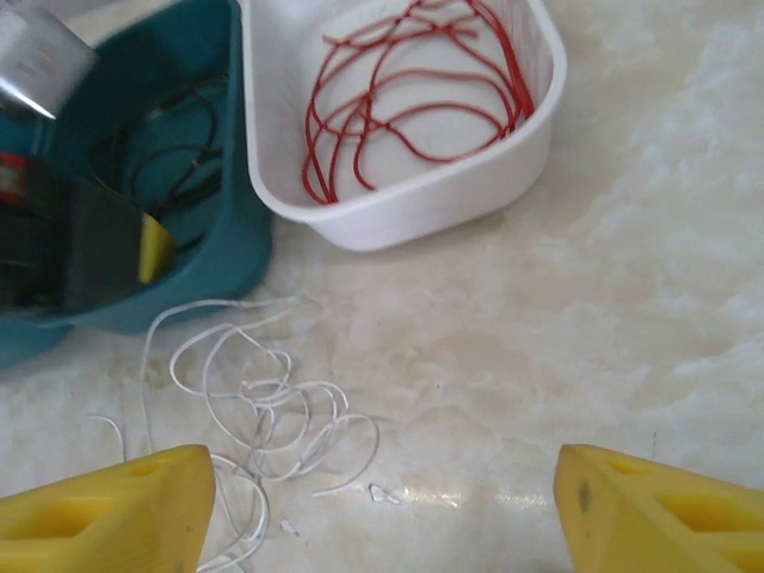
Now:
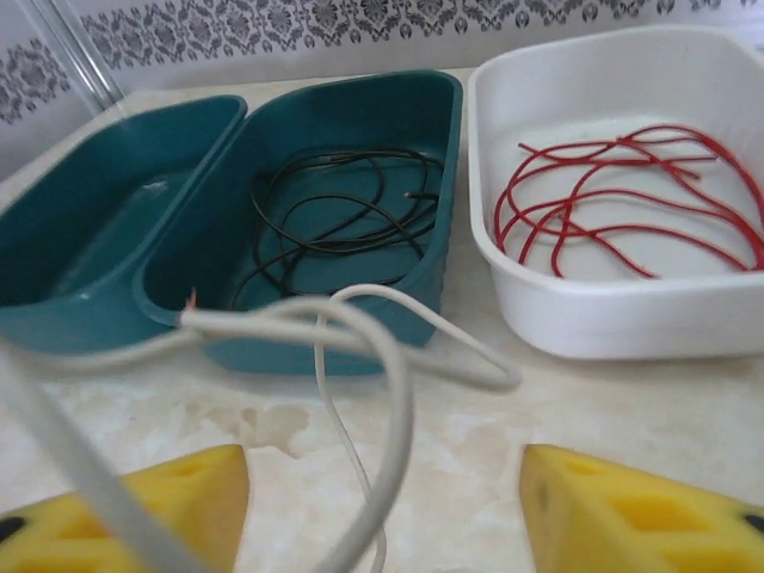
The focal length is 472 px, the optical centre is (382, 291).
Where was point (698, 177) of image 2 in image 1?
[476, 35]
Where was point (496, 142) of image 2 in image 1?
[301, 45]
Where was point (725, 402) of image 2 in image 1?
[483, 254]
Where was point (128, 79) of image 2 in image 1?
out of view
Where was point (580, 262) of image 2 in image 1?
[379, 157]
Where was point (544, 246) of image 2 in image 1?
[351, 148]
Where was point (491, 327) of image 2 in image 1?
[317, 238]
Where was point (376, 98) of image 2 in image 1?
[175, 30]
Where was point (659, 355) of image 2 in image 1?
[431, 231]
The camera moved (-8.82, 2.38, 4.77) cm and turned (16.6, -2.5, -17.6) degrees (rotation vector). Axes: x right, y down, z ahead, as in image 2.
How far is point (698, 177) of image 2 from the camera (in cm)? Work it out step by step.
Same point in image 1: (476, 35)
Lens distortion: small
With the camera's turn undone = (476, 35) rotated by (-16.6, 2.5, 17.6) degrees = (535, 226)
Shift in x = 535 - 698 = -163 px
Pixels from centre = 535 - 382 = 153 px
Depth = (focal length * move right - pixels from centre * move ahead) / shift = (472 * (-8.82) - 153 * 4.77) / (-163) = (-4163.04 - 729.81) / (-163) = -4892.85 / (-163) = 30.0 cm
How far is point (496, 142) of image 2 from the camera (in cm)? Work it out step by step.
Same point in image 1: (301, 45)
Lens distortion: small
With the camera's turn undone = (301, 45) rotated by (-16.6, 2.5, 17.6) degrees = (379, 190)
Shift in x = 379 - 496 = -117 px
Pixels from centre = 379 - 382 = -3 px
Depth = (focal length * move right - pixels from centre * move ahead) / shift = (472 * (-8.82) - (-3) * 4.77) / (-117) = (-4163.04 - (-14.31)) / (-117) = -4148.73 / (-117) = 35.5 cm
